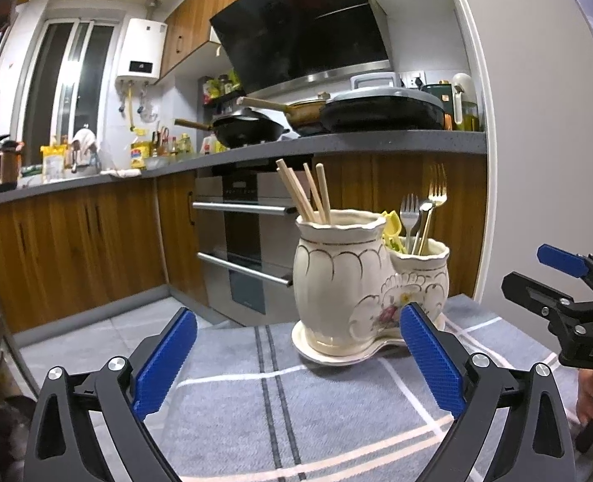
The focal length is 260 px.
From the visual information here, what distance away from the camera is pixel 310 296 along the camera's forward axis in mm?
225

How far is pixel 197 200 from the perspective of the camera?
3.372 feet

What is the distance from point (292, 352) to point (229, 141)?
111.7 cm

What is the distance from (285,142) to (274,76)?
0.84m

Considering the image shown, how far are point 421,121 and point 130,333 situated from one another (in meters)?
1.47

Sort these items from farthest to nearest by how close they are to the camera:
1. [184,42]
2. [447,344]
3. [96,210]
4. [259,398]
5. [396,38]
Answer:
[184,42] > [96,210] > [396,38] > [259,398] > [447,344]

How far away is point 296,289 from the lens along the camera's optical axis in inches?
9.65

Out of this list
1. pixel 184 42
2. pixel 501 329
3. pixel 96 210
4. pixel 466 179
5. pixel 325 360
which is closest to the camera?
pixel 325 360

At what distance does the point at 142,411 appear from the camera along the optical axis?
0.180ft

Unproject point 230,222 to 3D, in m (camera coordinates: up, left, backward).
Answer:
(0.068, 0.239, -0.911)

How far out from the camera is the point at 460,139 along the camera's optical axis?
1.298ft

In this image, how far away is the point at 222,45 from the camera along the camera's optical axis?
1147mm

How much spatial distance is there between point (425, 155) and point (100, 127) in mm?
2069

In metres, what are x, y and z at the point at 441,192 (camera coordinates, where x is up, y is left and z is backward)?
(0.064, -0.193, -0.299)

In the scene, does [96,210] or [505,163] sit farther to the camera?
[96,210]

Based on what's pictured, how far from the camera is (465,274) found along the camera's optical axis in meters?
0.47

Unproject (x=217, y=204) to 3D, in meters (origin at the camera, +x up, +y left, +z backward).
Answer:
(0.130, 0.283, -0.878)

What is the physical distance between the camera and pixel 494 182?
0.32 metres

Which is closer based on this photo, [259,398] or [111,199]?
[259,398]

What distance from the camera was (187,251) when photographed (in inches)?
46.63

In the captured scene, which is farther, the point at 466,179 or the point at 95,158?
the point at 95,158

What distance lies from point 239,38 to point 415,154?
4.087 ft

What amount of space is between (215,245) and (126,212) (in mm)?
653
